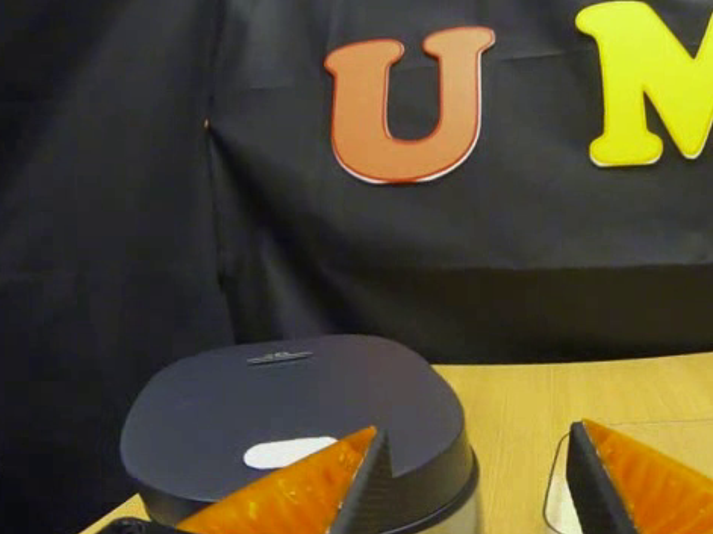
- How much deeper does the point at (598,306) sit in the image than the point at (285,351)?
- Roughly 0.280 m.
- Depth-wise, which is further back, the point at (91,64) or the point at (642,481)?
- The point at (91,64) is further away.
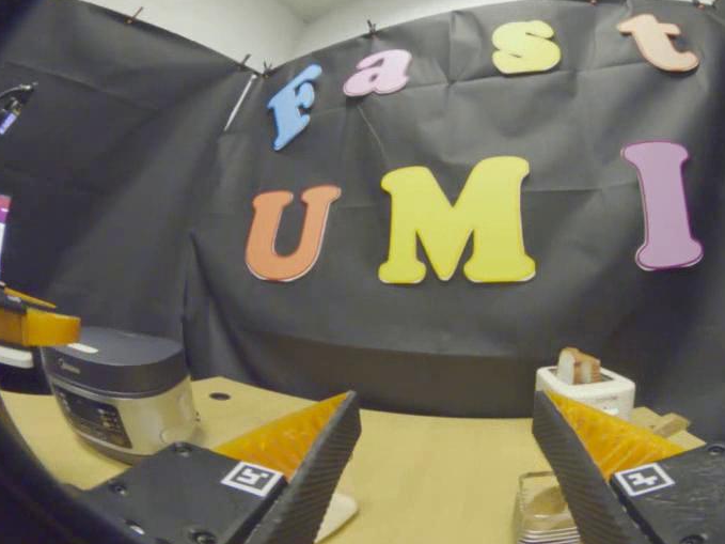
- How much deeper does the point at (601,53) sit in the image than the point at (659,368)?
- Roughly 0.108 m.
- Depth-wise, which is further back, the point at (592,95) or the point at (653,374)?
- The point at (592,95) is further away.
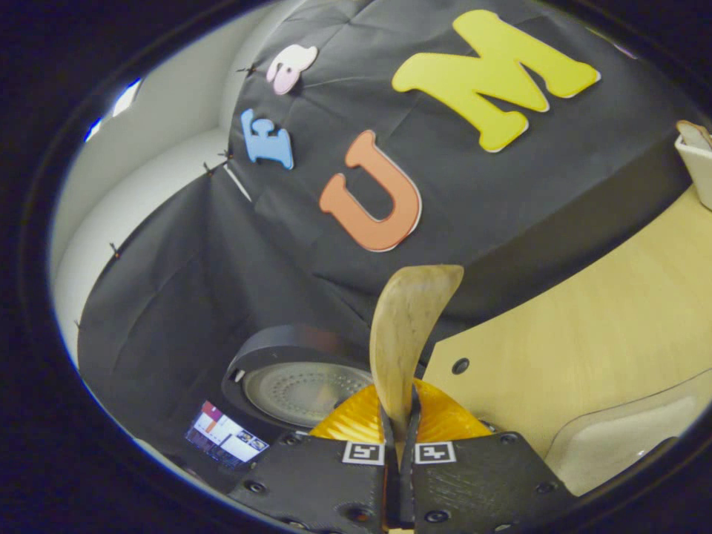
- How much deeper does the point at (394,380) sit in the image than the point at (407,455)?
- Roughly 0.028 m.
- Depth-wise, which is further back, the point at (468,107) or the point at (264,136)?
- The point at (264,136) is further away.
